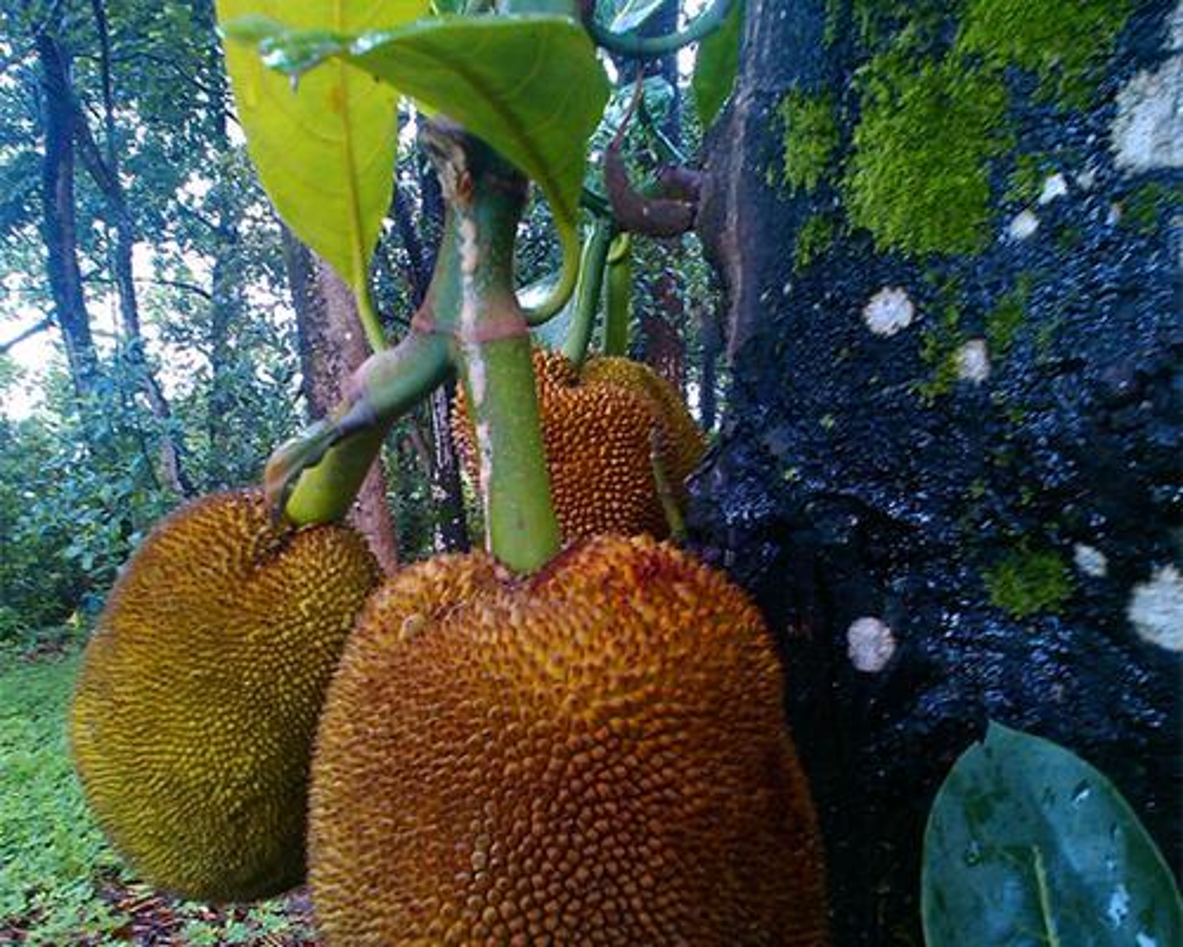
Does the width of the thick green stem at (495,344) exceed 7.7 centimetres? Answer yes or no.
No.

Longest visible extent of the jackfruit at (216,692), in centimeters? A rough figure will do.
25 centimetres.

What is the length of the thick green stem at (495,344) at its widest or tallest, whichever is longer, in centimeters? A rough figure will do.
25 centimetres.

